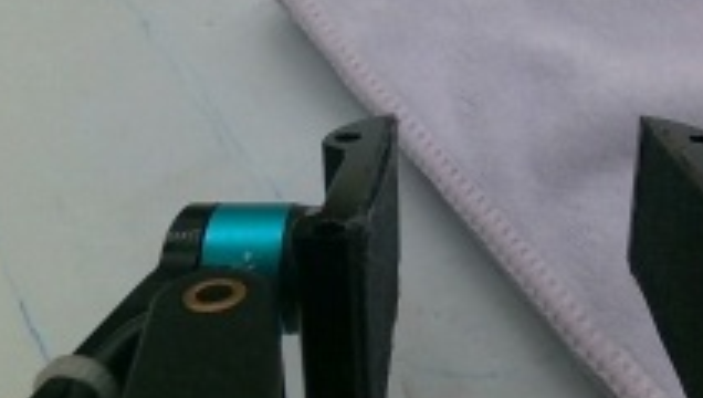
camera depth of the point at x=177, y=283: 76 millimetres
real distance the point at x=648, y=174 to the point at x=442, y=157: 62 millimetres
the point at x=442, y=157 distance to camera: 156 millimetres
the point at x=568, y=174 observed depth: 153 millimetres
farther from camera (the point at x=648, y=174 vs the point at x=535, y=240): the point at x=535, y=240
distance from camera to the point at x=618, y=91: 158 millimetres
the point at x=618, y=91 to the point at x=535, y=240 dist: 41 millimetres
